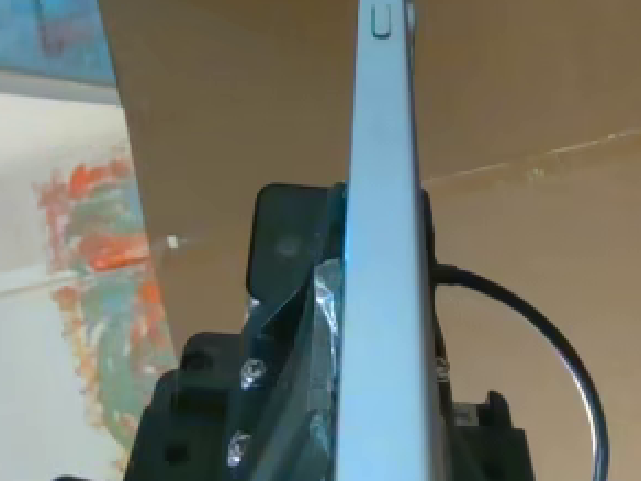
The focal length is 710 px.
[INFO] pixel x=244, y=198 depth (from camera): 95.0 centimeters
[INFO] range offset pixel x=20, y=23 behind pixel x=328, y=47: 40.0 centimeters
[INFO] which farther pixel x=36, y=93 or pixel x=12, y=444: pixel x=12, y=444
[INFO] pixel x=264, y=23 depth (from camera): 91.4 centimeters
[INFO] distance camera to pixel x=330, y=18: 87.9 centimeters
